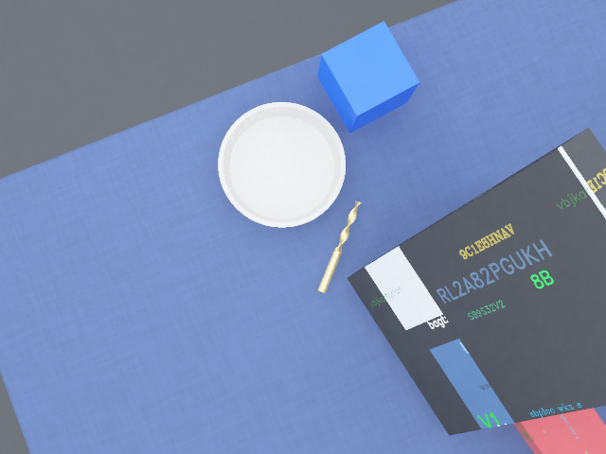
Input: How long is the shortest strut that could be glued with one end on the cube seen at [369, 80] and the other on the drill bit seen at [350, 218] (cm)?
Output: 5 cm
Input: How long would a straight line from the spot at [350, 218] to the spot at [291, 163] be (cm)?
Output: 5 cm
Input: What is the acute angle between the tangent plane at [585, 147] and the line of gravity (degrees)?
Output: 62°
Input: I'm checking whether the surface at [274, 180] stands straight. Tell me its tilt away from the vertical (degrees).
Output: 90°
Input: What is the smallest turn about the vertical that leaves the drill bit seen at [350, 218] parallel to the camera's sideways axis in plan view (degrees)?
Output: 67°
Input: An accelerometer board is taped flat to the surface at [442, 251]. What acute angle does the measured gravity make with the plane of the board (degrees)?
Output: 28°
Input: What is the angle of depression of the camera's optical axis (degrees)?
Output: 83°
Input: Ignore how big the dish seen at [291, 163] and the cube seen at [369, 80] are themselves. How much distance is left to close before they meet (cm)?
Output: 1 cm
